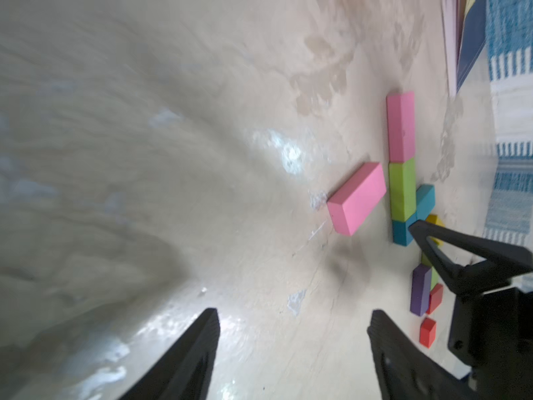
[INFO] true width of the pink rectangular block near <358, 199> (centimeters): 3.2
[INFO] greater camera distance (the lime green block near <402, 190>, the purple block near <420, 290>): purple block
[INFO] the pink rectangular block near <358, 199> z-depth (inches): 6.6
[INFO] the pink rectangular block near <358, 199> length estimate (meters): 0.063
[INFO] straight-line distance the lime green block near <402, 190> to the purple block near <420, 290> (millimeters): 156
